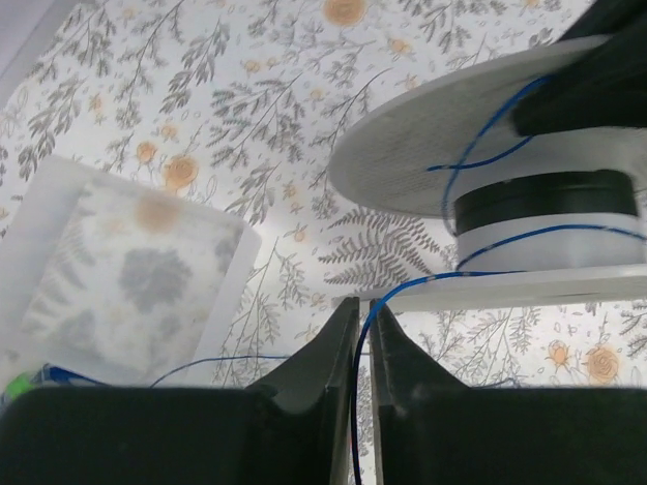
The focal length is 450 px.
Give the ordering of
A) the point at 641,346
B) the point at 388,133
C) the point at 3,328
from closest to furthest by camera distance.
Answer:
the point at 388,133, the point at 641,346, the point at 3,328

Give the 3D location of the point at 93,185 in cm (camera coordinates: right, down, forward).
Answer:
(-20.5, -5.1, 42.2)

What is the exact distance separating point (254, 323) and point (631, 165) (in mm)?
302

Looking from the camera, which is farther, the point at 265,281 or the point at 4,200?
the point at 4,200

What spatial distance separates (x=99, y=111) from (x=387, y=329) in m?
0.420

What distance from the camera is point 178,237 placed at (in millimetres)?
407

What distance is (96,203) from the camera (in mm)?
419

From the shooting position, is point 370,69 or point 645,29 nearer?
point 645,29

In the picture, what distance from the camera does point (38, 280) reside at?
40.6cm

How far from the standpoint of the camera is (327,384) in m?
0.080

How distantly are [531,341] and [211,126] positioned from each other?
1.135 feet

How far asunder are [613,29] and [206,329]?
35.4 centimetres

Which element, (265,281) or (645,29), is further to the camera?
(265,281)

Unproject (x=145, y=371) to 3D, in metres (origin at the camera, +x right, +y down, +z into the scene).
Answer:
(-0.148, 0.109, 0.387)

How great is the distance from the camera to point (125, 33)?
1.479 ft

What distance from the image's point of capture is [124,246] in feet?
1.343

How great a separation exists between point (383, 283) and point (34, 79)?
1.248ft

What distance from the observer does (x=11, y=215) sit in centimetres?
42.5

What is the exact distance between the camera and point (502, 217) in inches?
6.81

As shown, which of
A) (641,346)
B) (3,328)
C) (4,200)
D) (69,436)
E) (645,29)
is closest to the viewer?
(69,436)

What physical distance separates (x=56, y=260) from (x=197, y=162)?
5.78 inches

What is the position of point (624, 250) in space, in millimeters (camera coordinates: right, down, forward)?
(115, 3, 158)

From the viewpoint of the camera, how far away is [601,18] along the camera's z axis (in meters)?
0.111
